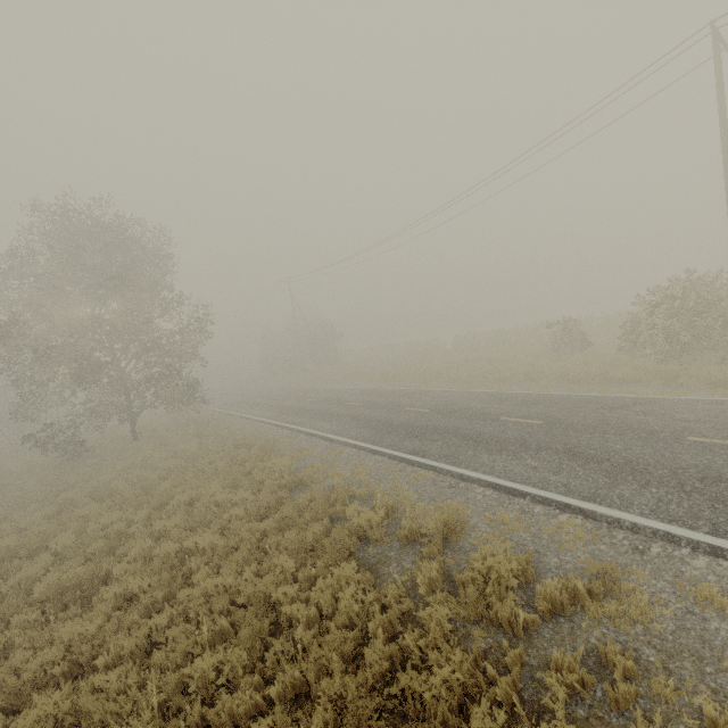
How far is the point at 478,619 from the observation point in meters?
5.18

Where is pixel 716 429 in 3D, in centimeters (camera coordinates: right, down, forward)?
(828, 154, 856)

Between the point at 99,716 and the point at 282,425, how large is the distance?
48.5 feet

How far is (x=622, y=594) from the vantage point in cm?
507

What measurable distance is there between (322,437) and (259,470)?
341cm

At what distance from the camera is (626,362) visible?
1727 centimetres

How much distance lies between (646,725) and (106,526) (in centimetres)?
1339

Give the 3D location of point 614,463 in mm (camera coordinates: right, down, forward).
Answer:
(5556, 2205, 8062)

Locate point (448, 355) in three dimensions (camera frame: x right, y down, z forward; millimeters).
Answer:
(7821, -787, 33594)

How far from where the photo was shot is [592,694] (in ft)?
13.0

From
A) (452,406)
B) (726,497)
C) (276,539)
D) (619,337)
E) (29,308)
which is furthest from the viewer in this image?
(29,308)

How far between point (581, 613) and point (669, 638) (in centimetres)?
91

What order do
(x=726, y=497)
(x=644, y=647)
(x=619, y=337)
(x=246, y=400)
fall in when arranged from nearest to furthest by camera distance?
(x=644, y=647), (x=726, y=497), (x=619, y=337), (x=246, y=400)

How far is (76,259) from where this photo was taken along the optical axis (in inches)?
706

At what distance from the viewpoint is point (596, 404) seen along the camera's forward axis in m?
12.1

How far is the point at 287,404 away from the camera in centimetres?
2473

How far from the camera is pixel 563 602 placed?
4902 millimetres

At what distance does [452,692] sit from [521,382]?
15720mm

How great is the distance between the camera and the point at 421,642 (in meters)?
4.96

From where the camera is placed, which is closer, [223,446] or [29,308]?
[223,446]

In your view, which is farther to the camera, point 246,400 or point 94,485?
point 246,400

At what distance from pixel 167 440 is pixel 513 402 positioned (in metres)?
18.6

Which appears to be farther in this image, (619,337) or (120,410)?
(120,410)
